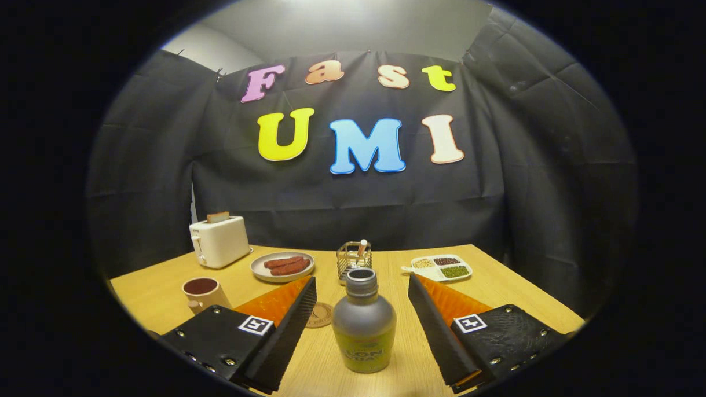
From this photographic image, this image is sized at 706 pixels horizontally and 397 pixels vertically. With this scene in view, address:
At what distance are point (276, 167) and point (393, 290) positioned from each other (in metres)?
0.789

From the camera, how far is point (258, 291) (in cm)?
36.3

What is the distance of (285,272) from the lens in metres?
0.457

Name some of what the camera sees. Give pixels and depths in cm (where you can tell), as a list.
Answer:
- round coaster (320, 315): 25.9 cm
- upright bottle (364, 327)
- toaster (219, 241): 48.5 cm
- wire holder (354, 258)

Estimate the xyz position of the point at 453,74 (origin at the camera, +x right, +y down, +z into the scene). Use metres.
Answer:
(0.570, -0.853, 0.768)

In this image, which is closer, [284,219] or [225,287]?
[225,287]

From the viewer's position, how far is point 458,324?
0.059 m

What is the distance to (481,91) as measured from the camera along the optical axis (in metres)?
0.671

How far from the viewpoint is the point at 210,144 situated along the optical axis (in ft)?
2.919

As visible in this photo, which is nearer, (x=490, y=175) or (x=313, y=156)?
(x=490, y=175)

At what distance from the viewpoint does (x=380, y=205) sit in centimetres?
79.0

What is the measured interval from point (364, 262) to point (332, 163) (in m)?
0.543

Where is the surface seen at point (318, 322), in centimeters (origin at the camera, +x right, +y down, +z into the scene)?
(-6.2, 23.3, 24.7)

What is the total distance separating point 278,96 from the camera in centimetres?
89.0

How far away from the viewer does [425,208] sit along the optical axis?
75.3 cm

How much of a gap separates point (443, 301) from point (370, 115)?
902 mm

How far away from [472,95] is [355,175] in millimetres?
819

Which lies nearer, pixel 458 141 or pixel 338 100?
pixel 458 141
